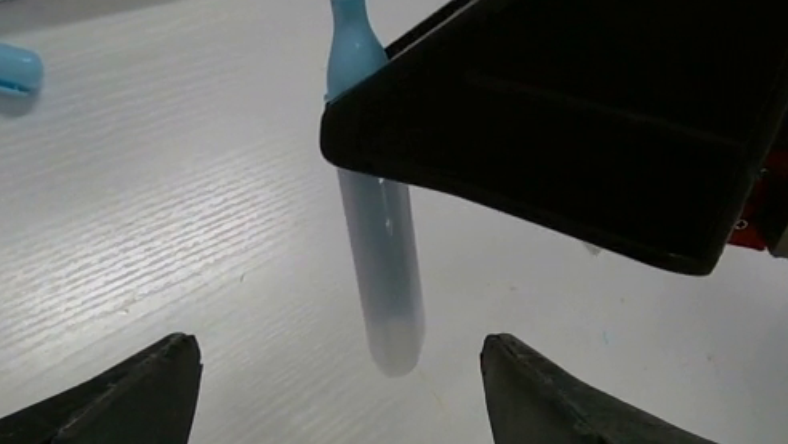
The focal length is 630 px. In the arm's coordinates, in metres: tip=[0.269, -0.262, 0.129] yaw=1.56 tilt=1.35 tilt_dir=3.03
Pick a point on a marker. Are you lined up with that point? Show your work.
Marker: at (378, 207)
Where the gripper would land if lowered straight down: (227, 434)
Gap right in the picture ~ 0.003 m
Gap up in the picture ~ 0.029 m
Picture right, in the arm's axes = (cos(yaw), sin(yaw)) = (cos(1.56), sin(1.56)) = (0.011, 1.000)
Picture up, in the arm's axes = (-sin(yaw), cos(yaw)) = (-1.000, 0.011)
Move = gap right * picture right + gap up * picture up = 0.003 * (0.011, 1.000) + 0.029 * (-1.000, 0.011) = (-0.029, 0.003) m
Goal = tip + move = (0.269, -0.262) + (-0.029, 0.003) = (0.240, -0.259) m
Distance to move = sqrt((-0.029)**2 + 0.003**2) = 0.029 m
Lined up (within 0.02 m)? 0.029 >= 0.02, so no
